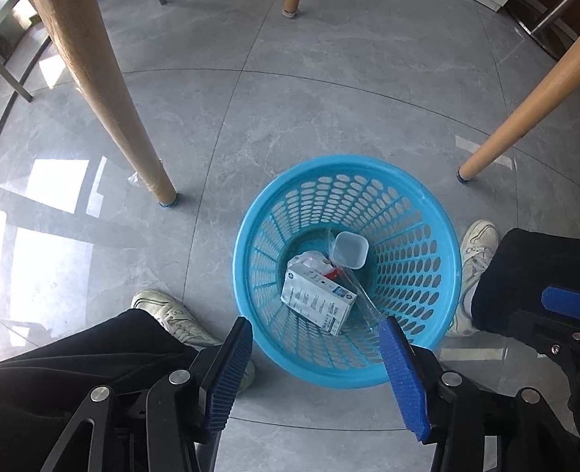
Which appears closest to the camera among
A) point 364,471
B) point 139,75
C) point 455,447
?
point 455,447

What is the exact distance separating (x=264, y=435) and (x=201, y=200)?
510 mm

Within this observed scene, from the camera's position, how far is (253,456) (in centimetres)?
48.3

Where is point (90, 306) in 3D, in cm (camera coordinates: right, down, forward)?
(-46.7, 15.2, 52.3)

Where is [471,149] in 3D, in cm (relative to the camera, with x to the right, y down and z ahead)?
(46.7, -23.4, 60.8)

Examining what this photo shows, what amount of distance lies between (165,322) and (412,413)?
46.3cm

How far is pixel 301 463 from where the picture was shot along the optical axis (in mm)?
482

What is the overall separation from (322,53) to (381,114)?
23.6 centimetres

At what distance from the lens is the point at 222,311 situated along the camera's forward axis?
0.533 meters

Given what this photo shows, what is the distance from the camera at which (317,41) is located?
643mm

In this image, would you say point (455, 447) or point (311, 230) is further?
point (311, 230)

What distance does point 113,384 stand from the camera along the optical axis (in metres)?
0.182

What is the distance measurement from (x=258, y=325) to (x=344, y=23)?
2.738ft

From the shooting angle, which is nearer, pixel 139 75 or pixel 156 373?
pixel 156 373

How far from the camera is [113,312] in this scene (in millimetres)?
524

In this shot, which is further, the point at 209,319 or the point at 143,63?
the point at 143,63

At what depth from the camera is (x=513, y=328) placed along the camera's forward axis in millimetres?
320

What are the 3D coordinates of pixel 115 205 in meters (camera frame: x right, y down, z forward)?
(-0.399, -0.074, 0.560)

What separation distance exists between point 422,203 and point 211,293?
41.3cm

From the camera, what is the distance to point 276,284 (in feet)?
1.664

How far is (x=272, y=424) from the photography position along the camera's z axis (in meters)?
0.499

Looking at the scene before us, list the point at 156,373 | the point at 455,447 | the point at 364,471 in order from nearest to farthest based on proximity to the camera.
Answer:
the point at 455,447 < the point at 156,373 < the point at 364,471

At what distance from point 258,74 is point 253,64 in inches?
1.50
